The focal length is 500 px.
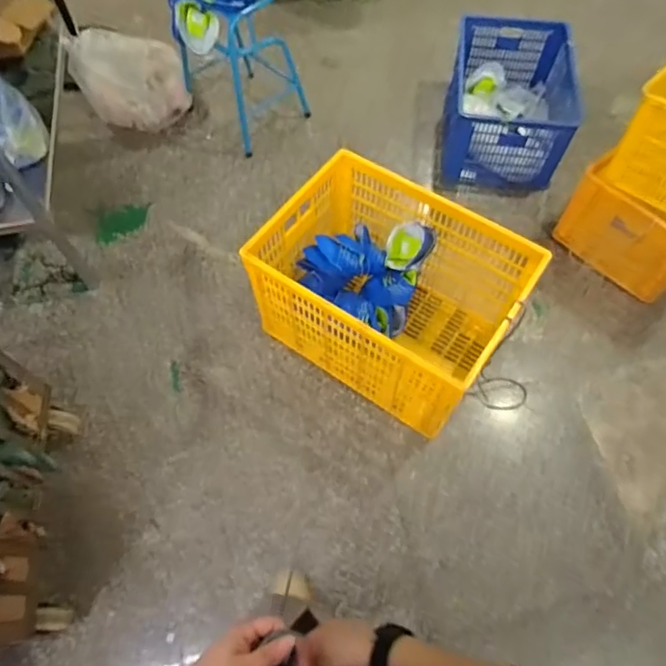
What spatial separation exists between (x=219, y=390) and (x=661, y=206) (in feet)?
4.757

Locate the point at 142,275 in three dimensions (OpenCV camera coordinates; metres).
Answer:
(-0.665, -0.199, 1.758)

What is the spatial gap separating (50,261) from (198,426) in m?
0.848

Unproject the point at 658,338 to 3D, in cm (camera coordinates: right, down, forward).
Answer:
(102.7, 1.8, 158.8)

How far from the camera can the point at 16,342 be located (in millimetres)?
1634

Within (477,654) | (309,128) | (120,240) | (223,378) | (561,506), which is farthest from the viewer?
(309,128)

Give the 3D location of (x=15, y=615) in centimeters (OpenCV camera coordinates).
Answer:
(-68.0, 60.6, 107.9)

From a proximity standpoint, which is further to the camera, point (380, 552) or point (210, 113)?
point (210, 113)

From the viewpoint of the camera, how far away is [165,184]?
197.4 centimetres

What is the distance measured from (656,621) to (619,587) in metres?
0.099

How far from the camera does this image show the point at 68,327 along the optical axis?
1663 mm

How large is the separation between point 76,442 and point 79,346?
324 millimetres

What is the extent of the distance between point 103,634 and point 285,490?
560 mm

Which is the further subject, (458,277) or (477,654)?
(458,277)

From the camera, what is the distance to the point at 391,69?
7.836 feet

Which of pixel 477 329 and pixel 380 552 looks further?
pixel 477 329

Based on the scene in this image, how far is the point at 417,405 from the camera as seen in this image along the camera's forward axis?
1.418 m

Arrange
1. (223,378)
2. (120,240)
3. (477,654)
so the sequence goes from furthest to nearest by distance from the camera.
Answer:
(120,240)
(223,378)
(477,654)

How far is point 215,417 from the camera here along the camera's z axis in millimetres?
1485

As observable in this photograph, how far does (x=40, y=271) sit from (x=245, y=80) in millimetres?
1232

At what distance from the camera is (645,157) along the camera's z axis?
4.743ft

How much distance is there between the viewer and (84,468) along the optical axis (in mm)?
1461

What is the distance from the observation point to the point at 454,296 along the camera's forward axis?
162.0cm
